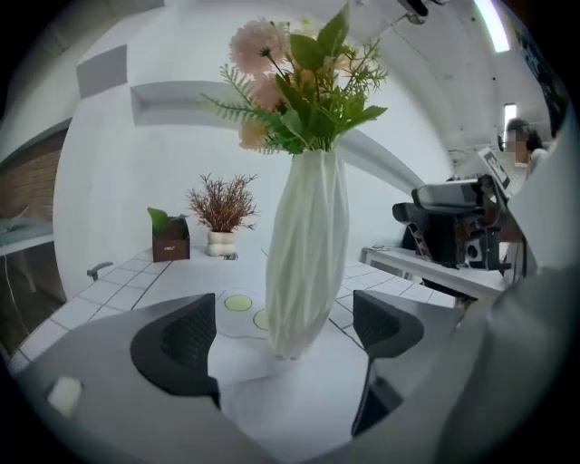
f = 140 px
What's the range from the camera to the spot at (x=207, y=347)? ~6.0cm
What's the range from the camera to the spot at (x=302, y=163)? ~10.1cm
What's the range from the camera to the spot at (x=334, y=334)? ~15.8cm
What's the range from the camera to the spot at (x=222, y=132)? ~55.7cm
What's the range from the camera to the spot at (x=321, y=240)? ~9.8cm
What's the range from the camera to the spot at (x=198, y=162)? ~54.2cm
